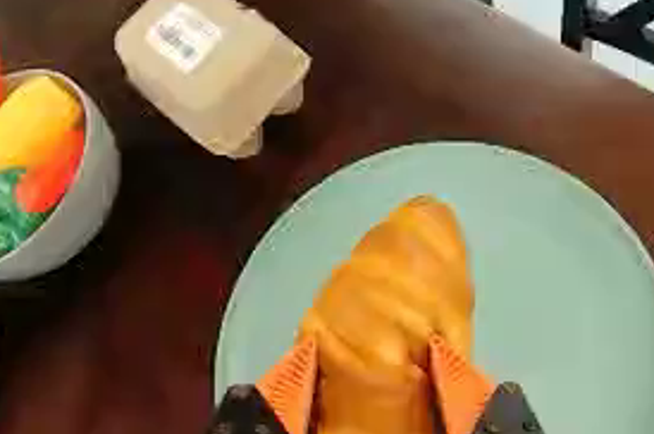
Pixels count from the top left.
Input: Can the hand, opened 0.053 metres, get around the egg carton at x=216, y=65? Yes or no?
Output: No.
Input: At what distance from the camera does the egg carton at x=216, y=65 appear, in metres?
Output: Around 0.375 metres.
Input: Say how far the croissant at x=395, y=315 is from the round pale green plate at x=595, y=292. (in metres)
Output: Around 0.161 metres.
